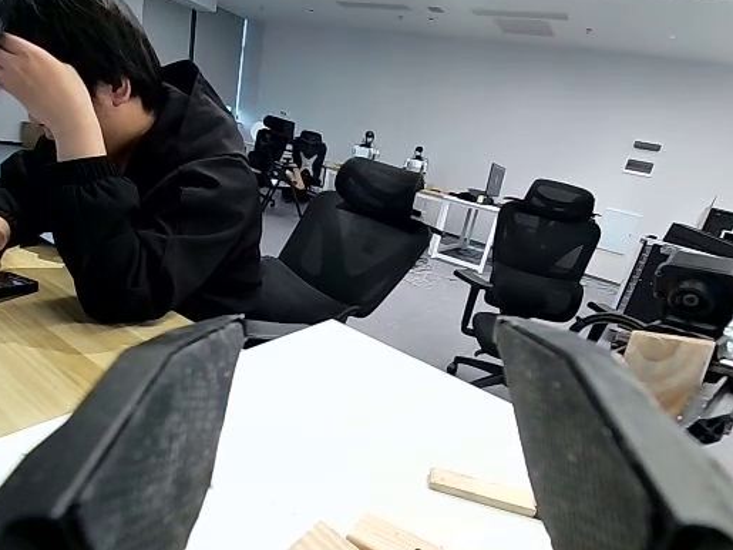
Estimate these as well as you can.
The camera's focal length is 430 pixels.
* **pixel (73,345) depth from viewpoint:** 57.4 cm
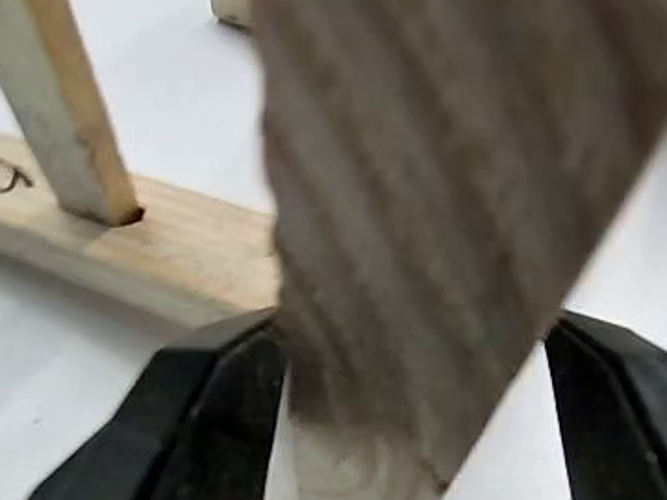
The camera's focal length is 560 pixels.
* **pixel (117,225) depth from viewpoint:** 18.8 cm
